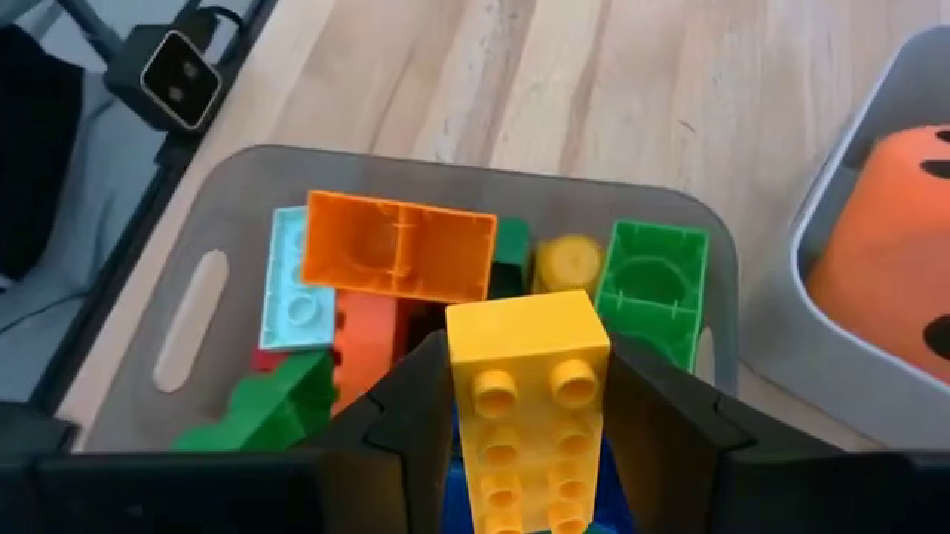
fingertip distance (the yellow brick at column 527, row 399): 1.4 cm
